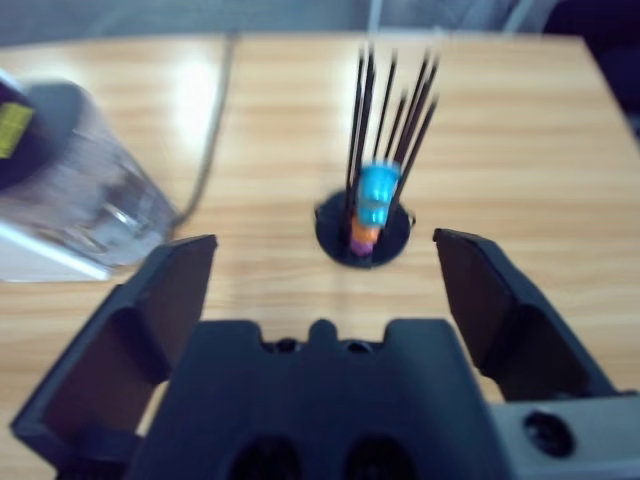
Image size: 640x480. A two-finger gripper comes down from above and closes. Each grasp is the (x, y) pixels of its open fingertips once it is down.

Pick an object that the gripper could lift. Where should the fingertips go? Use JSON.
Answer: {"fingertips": [[336, 97], [402, 165]]}

